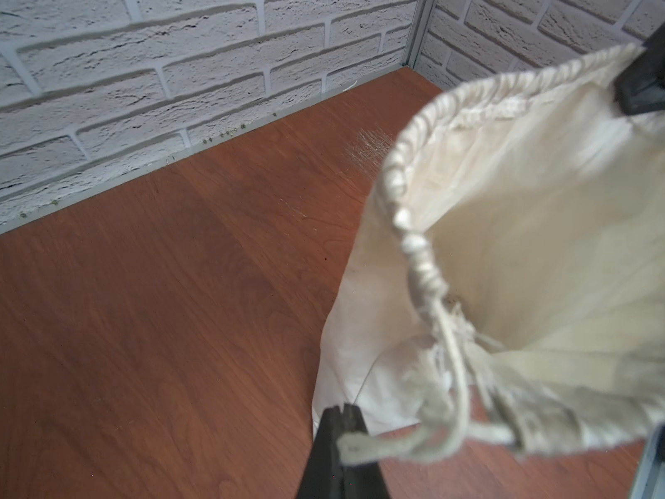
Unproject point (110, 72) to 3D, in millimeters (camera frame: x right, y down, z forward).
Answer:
(-282, -211, 375)

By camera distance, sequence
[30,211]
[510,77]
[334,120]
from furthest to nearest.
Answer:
[334,120] → [30,211] → [510,77]

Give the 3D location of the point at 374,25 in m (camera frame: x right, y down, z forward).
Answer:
(0.092, -0.449, 0.611)

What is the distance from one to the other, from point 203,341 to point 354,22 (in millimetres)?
611

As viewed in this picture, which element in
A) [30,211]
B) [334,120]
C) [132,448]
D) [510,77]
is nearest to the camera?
[510,77]

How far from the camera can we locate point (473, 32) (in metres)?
0.617

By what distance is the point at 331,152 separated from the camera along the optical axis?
519mm

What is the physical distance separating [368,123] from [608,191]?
49.6 centimetres

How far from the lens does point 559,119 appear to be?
121 mm

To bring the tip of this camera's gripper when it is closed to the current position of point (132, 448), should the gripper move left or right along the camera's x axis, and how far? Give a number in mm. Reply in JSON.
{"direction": "left", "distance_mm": 198}

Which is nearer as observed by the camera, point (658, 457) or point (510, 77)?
point (510, 77)

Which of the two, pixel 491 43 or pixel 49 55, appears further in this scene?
pixel 491 43

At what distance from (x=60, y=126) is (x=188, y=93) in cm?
16.4

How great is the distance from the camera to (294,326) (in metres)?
0.350

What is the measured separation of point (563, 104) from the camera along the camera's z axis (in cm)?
11.7

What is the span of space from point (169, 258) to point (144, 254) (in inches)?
1.28

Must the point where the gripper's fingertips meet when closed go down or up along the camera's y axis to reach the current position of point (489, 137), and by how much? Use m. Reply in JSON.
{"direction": "up", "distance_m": 0.096}

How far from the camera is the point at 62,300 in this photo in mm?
339

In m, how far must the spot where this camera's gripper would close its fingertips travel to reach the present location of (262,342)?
0.264

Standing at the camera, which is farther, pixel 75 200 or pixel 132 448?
pixel 75 200

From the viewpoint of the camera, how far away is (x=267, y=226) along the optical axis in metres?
0.422

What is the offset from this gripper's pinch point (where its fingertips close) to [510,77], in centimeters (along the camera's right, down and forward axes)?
(5.8, -10.9, 0.3)

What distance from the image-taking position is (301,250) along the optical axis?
40.7cm

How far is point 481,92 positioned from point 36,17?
449 mm

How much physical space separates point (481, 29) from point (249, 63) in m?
0.496

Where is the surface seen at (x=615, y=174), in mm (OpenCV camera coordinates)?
(133, -33, 127)

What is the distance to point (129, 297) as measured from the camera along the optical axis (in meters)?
0.349
